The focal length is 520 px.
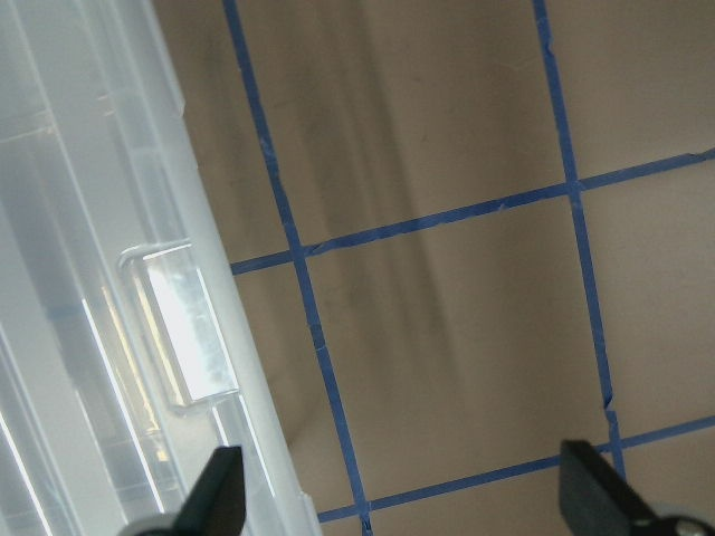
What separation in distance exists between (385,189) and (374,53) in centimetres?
10.7

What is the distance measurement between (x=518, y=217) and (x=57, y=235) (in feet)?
1.164

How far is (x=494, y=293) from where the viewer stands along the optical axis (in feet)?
1.457

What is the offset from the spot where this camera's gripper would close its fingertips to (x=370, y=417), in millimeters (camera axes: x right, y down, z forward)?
(-3, 73, 296)

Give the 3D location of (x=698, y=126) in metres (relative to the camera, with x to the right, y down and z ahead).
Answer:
(0.282, -0.118, 0.429)

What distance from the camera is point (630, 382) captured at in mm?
462

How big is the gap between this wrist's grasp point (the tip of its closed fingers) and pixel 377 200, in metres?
0.290

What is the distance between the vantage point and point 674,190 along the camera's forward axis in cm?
43.7

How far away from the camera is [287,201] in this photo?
42.4 centimetres

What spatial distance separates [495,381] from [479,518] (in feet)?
0.436

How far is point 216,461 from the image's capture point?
0.443 feet

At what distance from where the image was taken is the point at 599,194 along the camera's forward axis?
435mm

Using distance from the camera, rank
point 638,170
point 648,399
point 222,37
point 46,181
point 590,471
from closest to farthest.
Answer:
point 590,471 < point 46,181 < point 222,37 < point 638,170 < point 648,399

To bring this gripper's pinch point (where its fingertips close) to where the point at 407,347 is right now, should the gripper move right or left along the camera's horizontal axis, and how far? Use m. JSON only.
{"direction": "right", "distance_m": 0.029}

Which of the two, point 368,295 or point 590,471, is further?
point 368,295

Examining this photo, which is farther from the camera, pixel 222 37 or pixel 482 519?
pixel 482 519

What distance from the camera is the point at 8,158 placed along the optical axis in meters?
0.362

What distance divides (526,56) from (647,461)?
1.236 ft

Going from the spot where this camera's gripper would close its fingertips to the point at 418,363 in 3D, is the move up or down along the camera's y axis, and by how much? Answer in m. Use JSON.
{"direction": "down", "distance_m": 0.025}

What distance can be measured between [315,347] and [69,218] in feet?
0.693

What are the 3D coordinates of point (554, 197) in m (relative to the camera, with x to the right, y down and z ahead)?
(0.162, -0.059, 0.433)

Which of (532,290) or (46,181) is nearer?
(46,181)

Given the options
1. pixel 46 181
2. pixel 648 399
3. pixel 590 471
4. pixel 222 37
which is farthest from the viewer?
pixel 648 399

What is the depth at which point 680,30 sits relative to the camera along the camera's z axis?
0.417 metres

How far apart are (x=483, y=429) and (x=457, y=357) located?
2.81 inches

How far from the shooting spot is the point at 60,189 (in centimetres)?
36.5

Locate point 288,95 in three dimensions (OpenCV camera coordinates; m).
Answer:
(-0.056, -0.137, 0.411)
